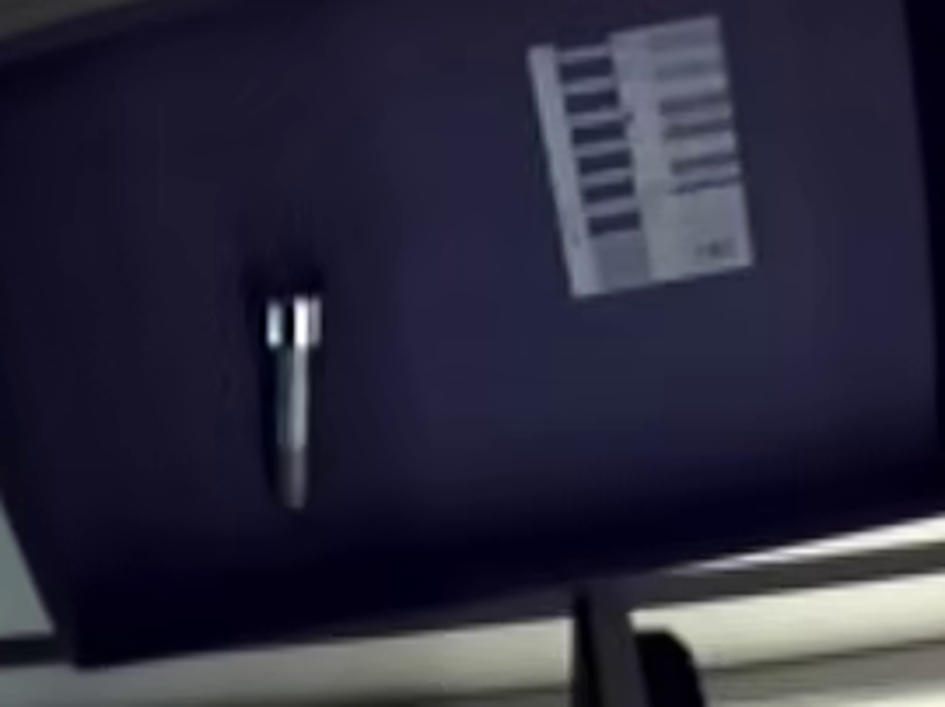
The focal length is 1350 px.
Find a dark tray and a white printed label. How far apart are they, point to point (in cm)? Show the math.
Dark tray: pixel (680, 390), depth ≈ 26.9 cm
White printed label: pixel (631, 89), depth ≈ 24.0 cm
Gap in the image plane ≈ 5.6 cm
Depth gap = 26.9 - 24.0 = 2.9 cm
Straight-line distance = √(gap in the image plane² + depth gap²) = √(5.6² + 2.9²) = 6.3 cm
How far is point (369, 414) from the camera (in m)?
0.27
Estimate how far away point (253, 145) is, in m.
0.24
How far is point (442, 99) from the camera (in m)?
0.24
